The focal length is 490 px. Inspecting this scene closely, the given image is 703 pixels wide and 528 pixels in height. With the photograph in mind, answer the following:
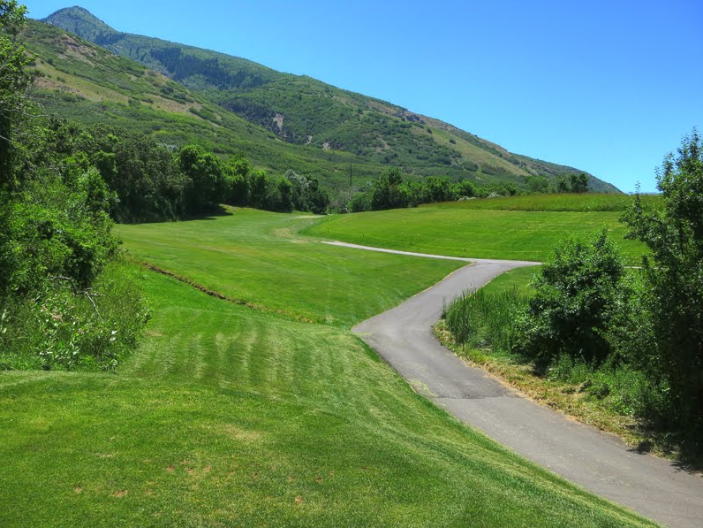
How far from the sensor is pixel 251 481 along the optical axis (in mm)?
6568

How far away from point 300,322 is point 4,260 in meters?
16.8

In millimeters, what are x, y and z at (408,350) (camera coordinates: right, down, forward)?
(2830, 4299, 24511)

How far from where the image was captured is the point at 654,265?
15.5 metres

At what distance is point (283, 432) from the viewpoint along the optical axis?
836 centimetres

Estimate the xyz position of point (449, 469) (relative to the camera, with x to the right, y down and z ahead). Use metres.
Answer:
(1.63, 3.40, 8.18)

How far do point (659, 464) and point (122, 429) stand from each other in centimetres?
1311

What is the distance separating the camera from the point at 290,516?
5.98 meters

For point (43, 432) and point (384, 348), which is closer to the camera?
point (43, 432)

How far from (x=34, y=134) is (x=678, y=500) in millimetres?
20865

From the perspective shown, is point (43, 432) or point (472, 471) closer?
point (43, 432)

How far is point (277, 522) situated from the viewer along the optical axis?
5.86 m

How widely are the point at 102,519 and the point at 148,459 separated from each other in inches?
49.4

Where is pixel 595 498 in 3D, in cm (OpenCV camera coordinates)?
(487, 467, 984)

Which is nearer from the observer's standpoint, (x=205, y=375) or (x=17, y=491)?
(x=17, y=491)

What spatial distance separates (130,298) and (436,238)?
58132mm

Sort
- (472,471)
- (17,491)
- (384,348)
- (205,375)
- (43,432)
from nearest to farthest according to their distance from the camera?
(17,491) < (43,432) < (472,471) < (205,375) < (384,348)

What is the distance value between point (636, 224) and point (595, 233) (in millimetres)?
8702

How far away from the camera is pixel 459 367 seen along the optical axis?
22308mm

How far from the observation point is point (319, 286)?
37655 millimetres

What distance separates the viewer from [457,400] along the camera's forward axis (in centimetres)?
1796

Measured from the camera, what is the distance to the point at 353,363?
19.7m

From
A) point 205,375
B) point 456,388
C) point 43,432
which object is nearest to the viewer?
point 43,432
